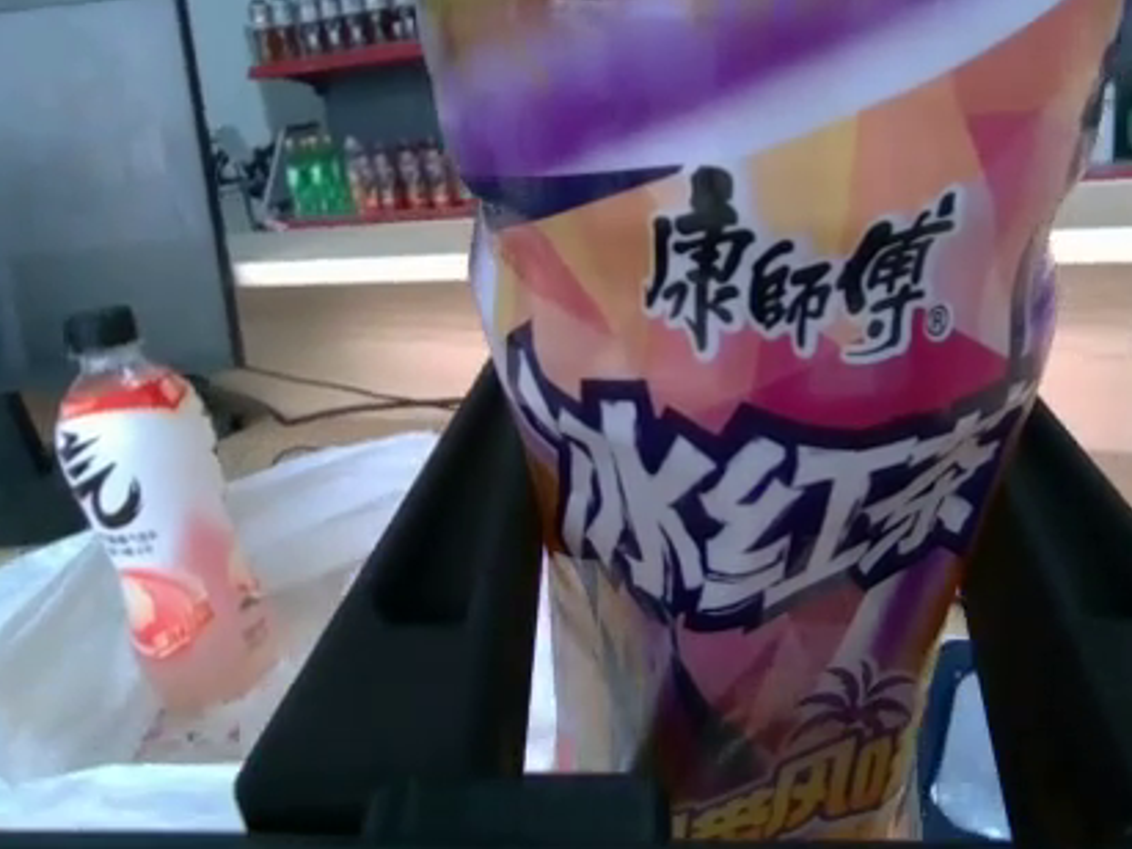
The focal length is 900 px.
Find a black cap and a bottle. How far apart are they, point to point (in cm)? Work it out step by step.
Black cap: at (103, 329), depth ≈ 39.9 cm
Bottle: at (139, 464), depth ≈ 40.1 cm
Offset across the image ≈ 6.2 cm
Depth offset = 40.1 - 39.9 = 0.2 cm
Straight-line distance = sqrt(offset across the image^2 + depth offset^2) = sqrt(6.2^2 + 0.2^2) = 6.2 cm
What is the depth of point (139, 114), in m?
0.64
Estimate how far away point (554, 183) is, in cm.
6.9
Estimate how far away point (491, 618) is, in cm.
7.9
